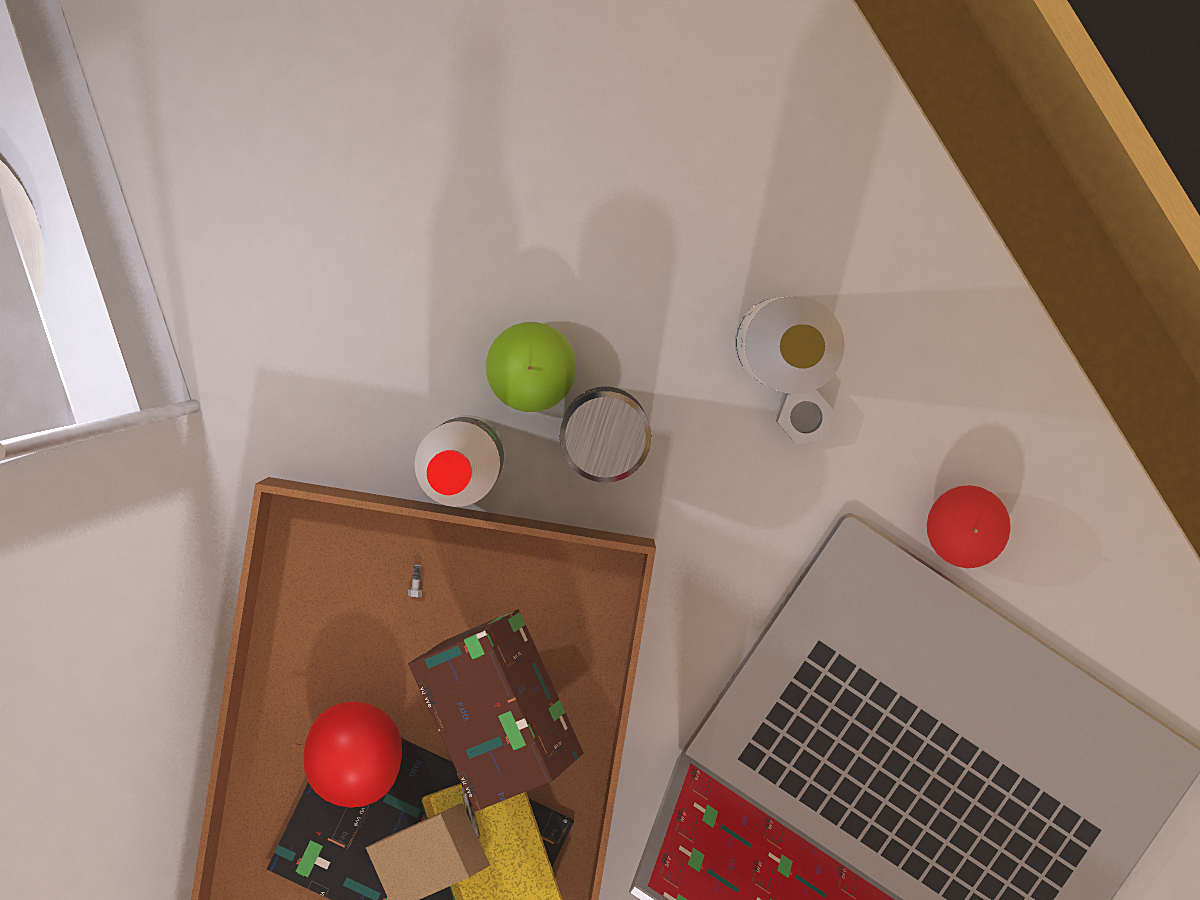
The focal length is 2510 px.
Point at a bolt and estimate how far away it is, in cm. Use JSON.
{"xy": [415, 582], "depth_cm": 192.0}
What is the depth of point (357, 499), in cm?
185.7
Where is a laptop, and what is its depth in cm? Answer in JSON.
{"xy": [909, 754], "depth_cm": 192.5}
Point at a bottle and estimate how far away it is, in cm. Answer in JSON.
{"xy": [790, 344], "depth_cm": 169.9}
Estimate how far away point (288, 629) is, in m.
1.930
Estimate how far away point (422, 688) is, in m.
1.819
